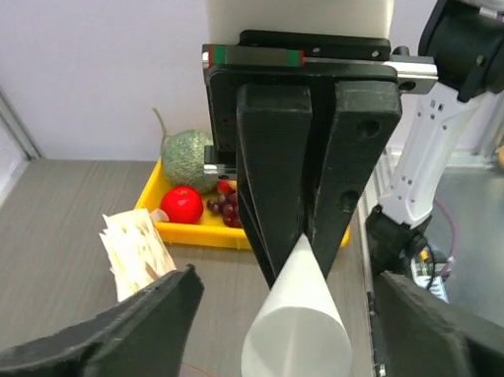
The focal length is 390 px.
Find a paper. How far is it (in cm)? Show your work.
Location: (296, 364)
Edges: (247, 334), (350, 368)
Apparent span = sqrt((350 - 247)^2 + (368 - 334)^2) = 108 px
Actual span ≈ 3.0 cm
Depth = focal length * actual span / apparent span = 390 * 3.0 / 108 = 10.8 cm
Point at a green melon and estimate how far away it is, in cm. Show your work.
Location: (181, 148)
Edges: (159, 154), (203, 147)
Apparent span = sqrt((203 - 159)^2 + (154 - 147)^2) = 45 px
Actual span ≈ 8.5 cm
Depth = focal length * actual span / apparent span = 390 * 8.5 / 45 = 73.7 cm
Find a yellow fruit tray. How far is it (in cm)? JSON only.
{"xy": [210, 231], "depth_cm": 64.2}
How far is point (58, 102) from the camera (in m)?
0.78
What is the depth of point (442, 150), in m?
0.45
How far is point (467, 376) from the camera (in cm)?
7.7
